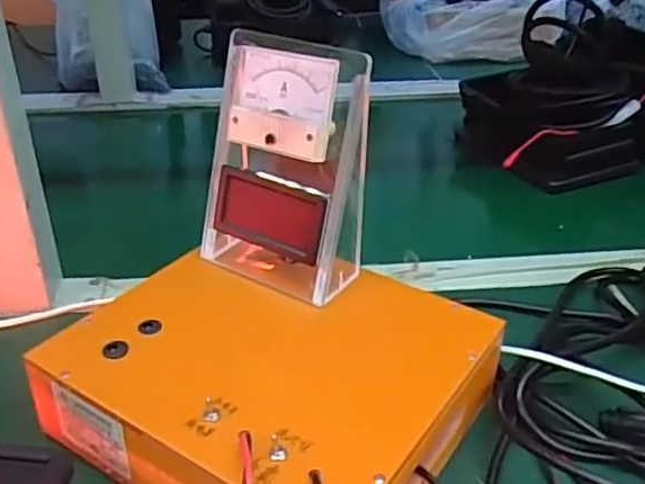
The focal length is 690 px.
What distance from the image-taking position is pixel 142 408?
13.07 inches

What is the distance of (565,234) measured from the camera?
2.566 feet

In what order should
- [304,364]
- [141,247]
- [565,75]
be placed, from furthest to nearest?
[141,247], [565,75], [304,364]

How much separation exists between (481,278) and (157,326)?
26.1 centimetres

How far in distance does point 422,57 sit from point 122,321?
767mm

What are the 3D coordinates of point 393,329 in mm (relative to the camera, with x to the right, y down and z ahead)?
(41, 50, 398)

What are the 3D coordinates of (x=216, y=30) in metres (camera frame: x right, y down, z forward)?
(-0.155, -0.309, 1.004)

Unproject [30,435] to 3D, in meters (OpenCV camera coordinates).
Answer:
(-0.164, 0.108, 0.384)

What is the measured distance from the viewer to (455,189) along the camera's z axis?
0.828m

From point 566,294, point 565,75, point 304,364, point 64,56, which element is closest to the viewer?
point 304,364

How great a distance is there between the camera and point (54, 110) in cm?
83.7

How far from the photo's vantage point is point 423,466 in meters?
0.350

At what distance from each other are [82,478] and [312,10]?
80.4 centimetres

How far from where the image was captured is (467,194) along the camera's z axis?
0.824 m

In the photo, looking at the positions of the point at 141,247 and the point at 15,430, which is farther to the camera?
the point at 141,247

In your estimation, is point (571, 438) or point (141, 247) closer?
point (571, 438)

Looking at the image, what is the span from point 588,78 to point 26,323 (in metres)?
0.570

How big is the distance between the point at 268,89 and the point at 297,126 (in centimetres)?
3.1

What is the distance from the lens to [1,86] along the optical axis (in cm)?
40.5

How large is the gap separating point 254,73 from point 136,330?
6.29 inches

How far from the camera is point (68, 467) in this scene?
1.047 ft

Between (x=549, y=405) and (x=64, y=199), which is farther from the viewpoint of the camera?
(x=64, y=199)

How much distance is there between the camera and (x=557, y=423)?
39.8cm
